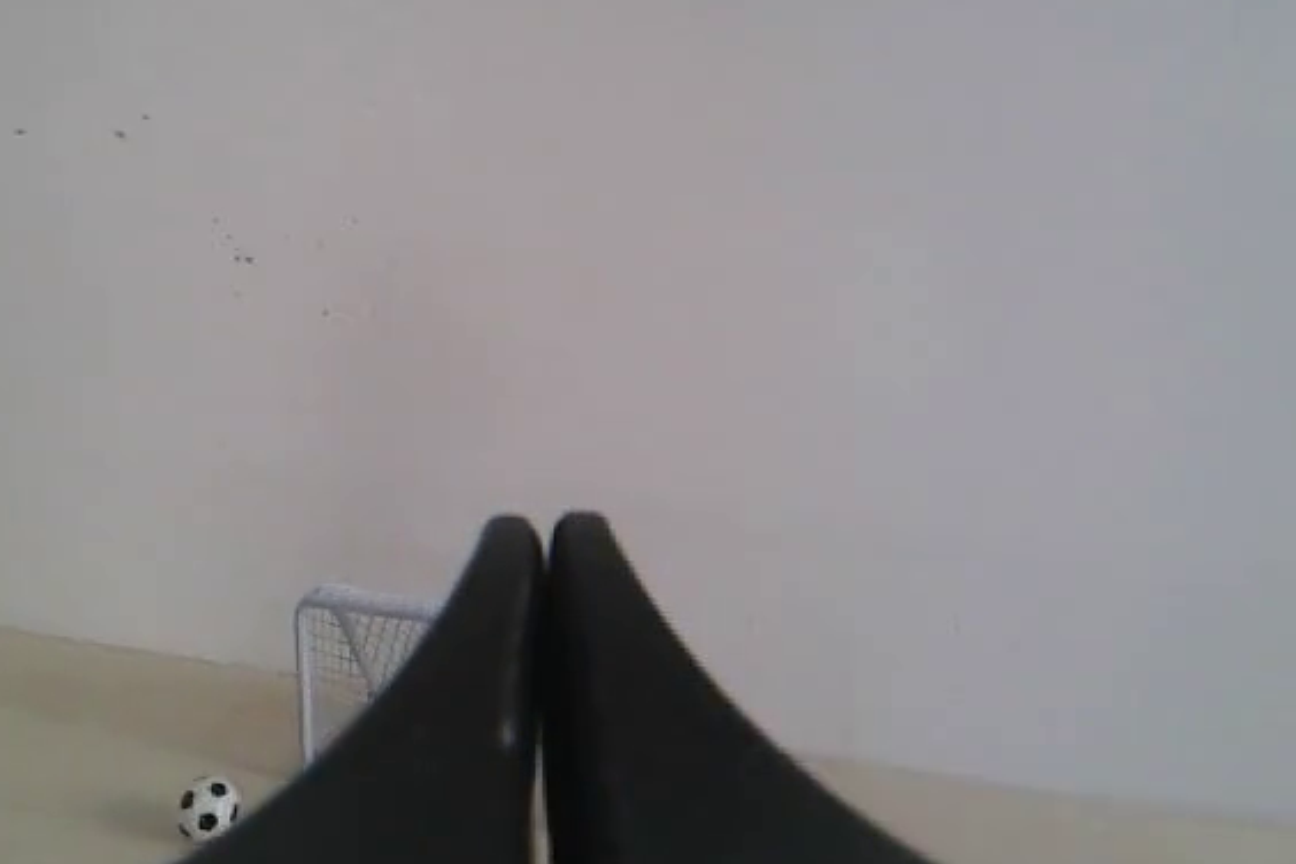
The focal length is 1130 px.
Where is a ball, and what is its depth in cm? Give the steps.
Position in the image: (210, 800)
Edges: (180, 808), (240, 808)
Apparent size = 240 - 180 = 60 px
Physical size ≈ 3.7 cm
Distance from the camera = focal length · physical size / apparent size = 1130 · 3.7 / 60 = 69.7 cm
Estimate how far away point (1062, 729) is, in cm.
68.4
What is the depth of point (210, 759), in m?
0.776
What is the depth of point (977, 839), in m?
0.661
